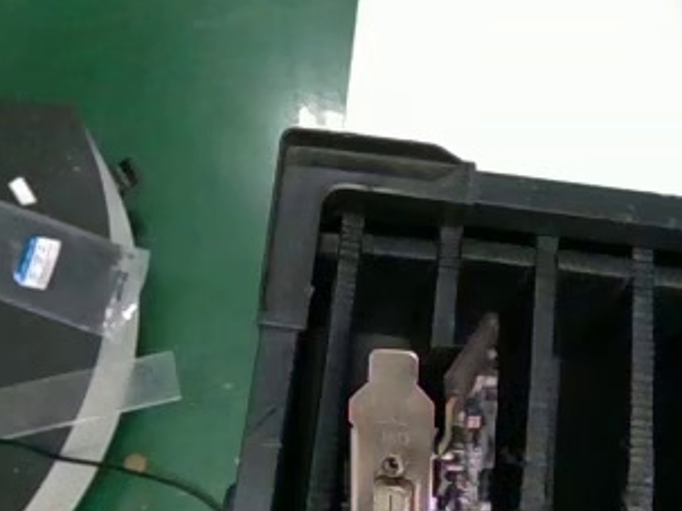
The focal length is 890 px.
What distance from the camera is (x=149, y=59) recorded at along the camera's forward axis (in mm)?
1334

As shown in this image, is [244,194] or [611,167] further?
[244,194]

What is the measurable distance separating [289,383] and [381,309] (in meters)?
0.08

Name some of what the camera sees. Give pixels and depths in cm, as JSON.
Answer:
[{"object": "black container", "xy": [293, 316], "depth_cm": 31.5}]

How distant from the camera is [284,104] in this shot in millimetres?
1314

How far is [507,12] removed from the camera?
1.751ft

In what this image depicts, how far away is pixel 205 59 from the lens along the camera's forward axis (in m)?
1.34

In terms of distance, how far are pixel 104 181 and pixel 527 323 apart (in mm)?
739

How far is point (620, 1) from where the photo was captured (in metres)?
0.54

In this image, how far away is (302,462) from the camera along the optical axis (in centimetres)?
32.1

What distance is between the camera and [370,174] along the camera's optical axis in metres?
0.33

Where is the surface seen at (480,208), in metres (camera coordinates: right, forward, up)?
(0.053, 0.334, 0.018)

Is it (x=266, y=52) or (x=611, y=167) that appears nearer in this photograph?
(x=611, y=167)

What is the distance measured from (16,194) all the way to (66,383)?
22.0cm

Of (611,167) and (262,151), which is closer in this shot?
(611,167)

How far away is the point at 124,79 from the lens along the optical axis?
1.32 m

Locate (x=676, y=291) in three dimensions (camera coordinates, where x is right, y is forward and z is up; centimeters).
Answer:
(13.5, 35.5, -1.5)

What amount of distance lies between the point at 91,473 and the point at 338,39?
2.408 feet
